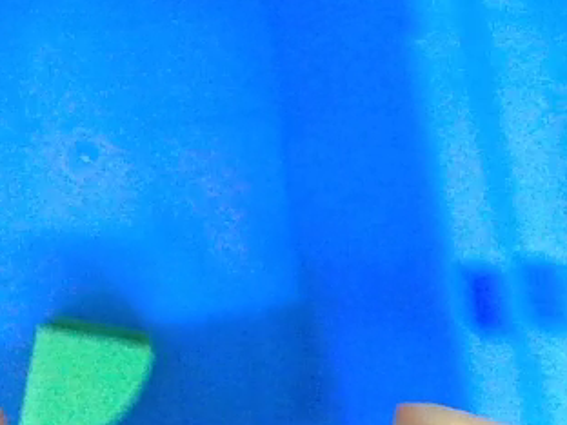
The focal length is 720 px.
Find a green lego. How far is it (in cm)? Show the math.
Location: (84, 382)
Edges: (23, 381), (138, 398)
Apparent size = sqrt((138 - 23)^2 + (398 - 381)^2) = 116 px
Physical size ≈ 3.1 cm
Distance = focal length * physical size / apparent size = 720 * 3.1 / 116 = 19.2 cm
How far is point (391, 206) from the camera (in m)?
0.140
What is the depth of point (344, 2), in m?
0.157
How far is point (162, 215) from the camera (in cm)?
22.3
